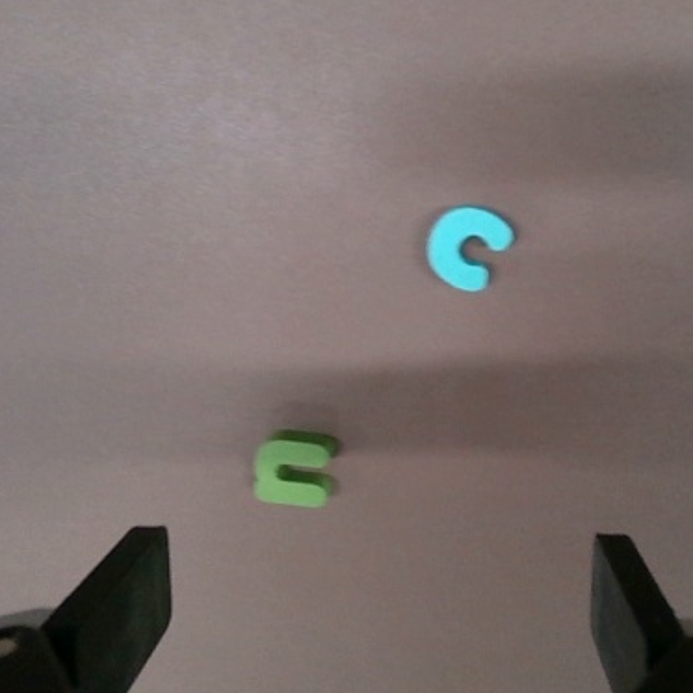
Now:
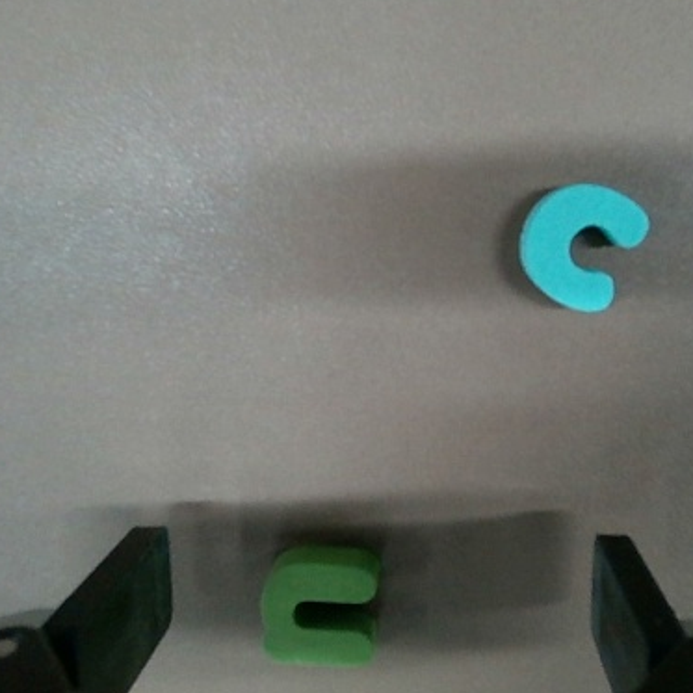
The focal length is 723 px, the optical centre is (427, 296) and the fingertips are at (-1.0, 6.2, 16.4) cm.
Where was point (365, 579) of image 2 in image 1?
[323, 452]
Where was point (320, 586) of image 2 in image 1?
[292, 455]
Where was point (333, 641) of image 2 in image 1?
[303, 489]
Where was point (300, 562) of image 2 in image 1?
[278, 439]
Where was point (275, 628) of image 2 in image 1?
[263, 479]
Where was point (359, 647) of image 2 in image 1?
[317, 494]
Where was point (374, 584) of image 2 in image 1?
[329, 455]
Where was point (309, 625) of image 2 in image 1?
[286, 478]
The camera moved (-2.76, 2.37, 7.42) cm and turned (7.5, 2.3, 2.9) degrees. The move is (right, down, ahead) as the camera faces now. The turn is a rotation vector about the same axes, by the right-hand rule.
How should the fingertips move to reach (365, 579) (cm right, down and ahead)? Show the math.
Match in image 1: (323, 452)
Lens distortion: small
Without the rotation = (323, 452) rotated by (-7.5, -2.3, -2.9) degrees = (299, 562)
Shift in x = 299 − 365 = -66 px
Pixels from centre = 299 − 427 = -128 px
Depth = (focal length × move right − pixels from centre × move ahead) / shift = (723 × (-2.76) − (-128) × 7.42) / (-66) = (-1995.48 − (-949.76)) / (-66) = -1045.72 / (-66) = 15.8 cm
Right of the camera = (x − centre x) × depth / focal length = (365 − 427) × 15.8 / 723 = -1.4 cm
Down from the camera = (y − centre y) × depth / focal length = (579 − 296) × 15.8 / 723 = 6.2 cm
Offset = (right, down, depth) − fingertips = (-1.4, 6.2, 15.8) − (-1.0, 6.2, 16.4) = (-0.4, 0.0, -0.6) cm
Between the fingers? yes
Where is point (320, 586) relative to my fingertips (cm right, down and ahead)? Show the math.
Match in image 1: (292, 455)
Lens distortion: small
Without the rotation = (292, 455) rotated by (-7.5, -2.3, -2.9) degrees = (267, 567)
Shift in x = 267 − 320 = -53 px
Pixels from centre = 267 − 427 = -160 px
Depth = (focal length × move right − pixels from centre × move ahead) / shift = (723 × (-2.76) − (-160) × 7.42) / (-53) = (-1995.48 − (-1187.2)) / (-53) = -808.28 / (-53) = 15.3 cm
Right of the camera = (x − centre x) × depth / focal length = (320 − 427) × 15.3 / 723 = -2.3 cm
Down from the camera = (y − centre y) × depth / focal length = (586 − 296) × 15.3 / 723 = 6.1 cm
Offset = (right, down, depth) − fingertips = (-2.3, 6.1, 15.3) − (-1.0, 6.2, 16.4) = (-1.3, -0.1, -1.1) cm
Between the fingers? yes
